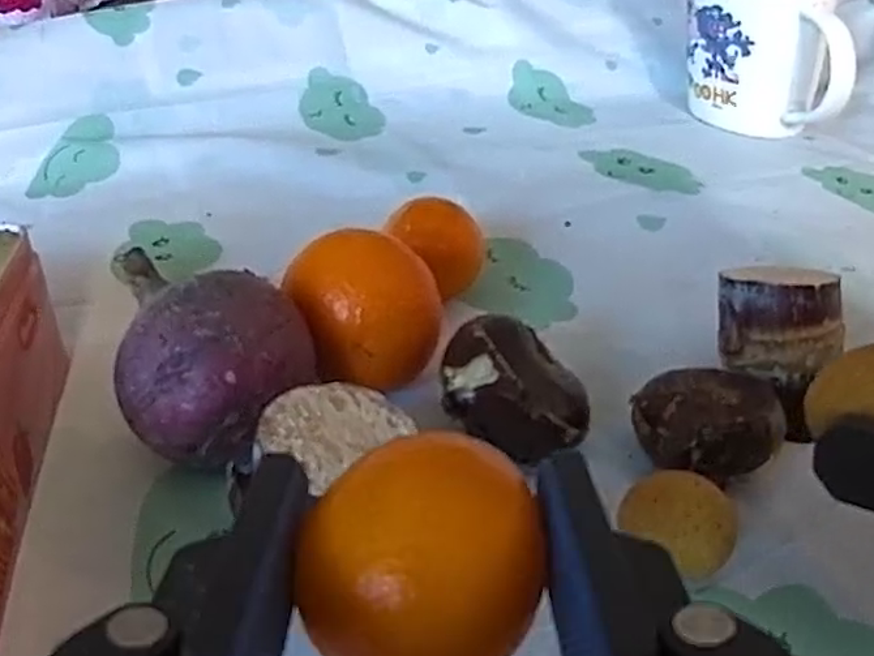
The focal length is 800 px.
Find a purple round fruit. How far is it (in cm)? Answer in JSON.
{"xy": [210, 368], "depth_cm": 17.5}
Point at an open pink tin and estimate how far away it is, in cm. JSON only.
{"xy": [15, 427], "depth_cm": 18.3}
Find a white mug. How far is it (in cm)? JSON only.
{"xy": [765, 42], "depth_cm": 38.6}
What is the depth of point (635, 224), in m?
0.31
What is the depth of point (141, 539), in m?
0.18
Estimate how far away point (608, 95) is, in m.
0.47
